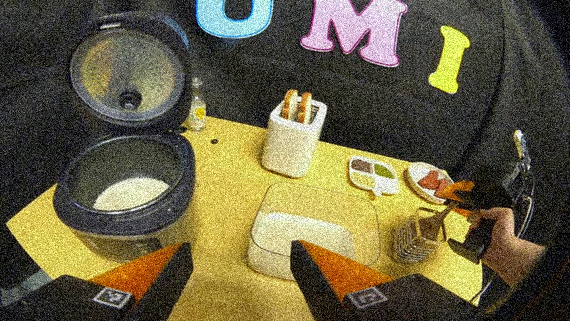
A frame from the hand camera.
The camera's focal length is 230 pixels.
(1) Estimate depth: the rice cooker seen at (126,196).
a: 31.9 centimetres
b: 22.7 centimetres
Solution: a
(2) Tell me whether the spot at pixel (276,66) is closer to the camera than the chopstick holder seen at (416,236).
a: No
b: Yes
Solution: a
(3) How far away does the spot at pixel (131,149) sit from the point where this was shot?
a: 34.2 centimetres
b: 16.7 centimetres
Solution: a
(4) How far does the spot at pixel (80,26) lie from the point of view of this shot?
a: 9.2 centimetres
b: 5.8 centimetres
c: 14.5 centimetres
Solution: c
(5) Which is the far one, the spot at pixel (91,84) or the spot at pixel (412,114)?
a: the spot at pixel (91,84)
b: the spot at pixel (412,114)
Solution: b
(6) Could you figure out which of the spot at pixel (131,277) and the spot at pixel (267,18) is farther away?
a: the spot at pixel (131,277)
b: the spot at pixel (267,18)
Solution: b
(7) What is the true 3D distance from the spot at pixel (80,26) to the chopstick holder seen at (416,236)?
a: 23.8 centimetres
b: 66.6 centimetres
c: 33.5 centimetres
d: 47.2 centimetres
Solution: b
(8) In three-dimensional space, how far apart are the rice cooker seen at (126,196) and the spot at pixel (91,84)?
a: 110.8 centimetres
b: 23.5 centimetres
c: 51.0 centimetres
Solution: b
